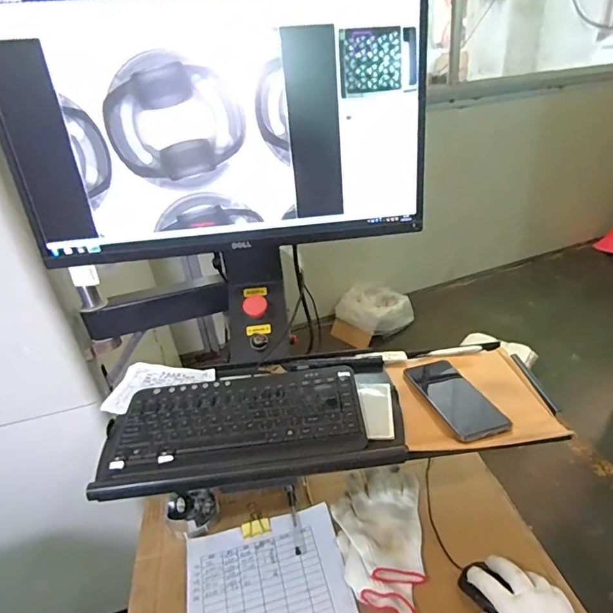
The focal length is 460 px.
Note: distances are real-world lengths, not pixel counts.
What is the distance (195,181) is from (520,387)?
54.1 centimetres

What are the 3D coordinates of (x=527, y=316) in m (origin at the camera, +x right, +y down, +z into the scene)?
(1.154, 0.054, 2.305)

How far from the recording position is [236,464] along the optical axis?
545 millimetres

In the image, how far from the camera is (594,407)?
1.655 meters

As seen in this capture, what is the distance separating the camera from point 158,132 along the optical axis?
24.58 inches

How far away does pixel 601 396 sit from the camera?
1.670 m

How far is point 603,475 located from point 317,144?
1.373 metres

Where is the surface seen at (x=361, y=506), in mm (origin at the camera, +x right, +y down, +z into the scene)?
(84, 303, 671)

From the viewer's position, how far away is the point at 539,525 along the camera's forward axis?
1.262 meters

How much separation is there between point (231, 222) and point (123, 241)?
0.155m

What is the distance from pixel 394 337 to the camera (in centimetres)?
221.1

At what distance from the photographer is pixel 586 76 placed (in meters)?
2.334

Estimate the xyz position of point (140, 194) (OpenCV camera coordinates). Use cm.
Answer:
(-22.5, -15.1, 65.2)

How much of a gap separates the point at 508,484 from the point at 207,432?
1.129 meters

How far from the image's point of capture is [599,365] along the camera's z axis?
189.5 cm

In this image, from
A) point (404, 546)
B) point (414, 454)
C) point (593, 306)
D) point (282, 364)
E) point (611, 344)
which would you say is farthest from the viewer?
point (593, 306)

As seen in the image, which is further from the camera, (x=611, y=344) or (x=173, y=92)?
(x=611, y=344)

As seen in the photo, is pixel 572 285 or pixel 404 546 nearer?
pixel 404 546

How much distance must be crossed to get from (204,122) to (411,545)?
632 millimetres

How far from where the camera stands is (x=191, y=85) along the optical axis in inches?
23.76

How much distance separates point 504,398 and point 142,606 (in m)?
0.561

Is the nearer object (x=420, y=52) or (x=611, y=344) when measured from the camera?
(x=420, y=52)

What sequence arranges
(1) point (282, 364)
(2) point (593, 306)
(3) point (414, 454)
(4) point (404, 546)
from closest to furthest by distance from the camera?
1. (3) point (414, 454)
2. (4) point (404, 546)
3. (1) point (282, 364)
4. (2) point (593, 306)
